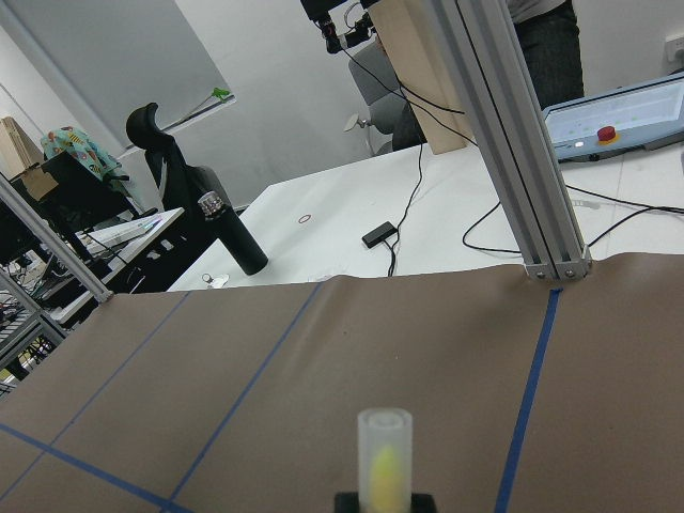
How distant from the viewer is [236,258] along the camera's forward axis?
4.096 feet

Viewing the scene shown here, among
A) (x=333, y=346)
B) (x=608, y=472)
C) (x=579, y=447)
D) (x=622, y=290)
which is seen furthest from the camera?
(x=333, y=346)

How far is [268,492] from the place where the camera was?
54.3 cm

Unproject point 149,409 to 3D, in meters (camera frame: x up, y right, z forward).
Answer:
(-0.253, -0.314, 0.802)

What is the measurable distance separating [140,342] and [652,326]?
915 millimetres

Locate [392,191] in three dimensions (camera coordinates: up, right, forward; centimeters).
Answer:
(16.0, 12.8, 125.0)

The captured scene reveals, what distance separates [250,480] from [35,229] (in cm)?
97.4

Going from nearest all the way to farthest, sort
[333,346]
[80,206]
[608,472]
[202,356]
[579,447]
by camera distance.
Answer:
[608,472]
[579,447]
[333,346]
[202,356]
[80,206]

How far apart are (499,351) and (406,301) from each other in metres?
0.175

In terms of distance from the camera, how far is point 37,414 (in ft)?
3.286

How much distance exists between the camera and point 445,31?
44.7 centimetres

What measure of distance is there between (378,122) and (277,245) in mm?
1315

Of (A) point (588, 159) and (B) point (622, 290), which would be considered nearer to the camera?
(B) point (622, 290)

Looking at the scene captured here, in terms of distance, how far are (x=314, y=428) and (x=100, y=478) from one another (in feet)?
1.202

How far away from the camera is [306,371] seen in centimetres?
67.7

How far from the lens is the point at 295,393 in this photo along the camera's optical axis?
65.2 centimetres

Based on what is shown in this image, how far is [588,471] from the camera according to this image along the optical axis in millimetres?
395

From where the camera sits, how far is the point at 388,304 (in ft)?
2.308

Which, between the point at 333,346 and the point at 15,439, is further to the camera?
the point at 15,439

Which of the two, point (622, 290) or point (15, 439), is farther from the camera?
point (15, 439)

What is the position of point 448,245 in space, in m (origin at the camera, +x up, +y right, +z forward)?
(0.018, 0.203, 0.942)

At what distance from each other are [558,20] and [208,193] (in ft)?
3.421

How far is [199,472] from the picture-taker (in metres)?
0.623
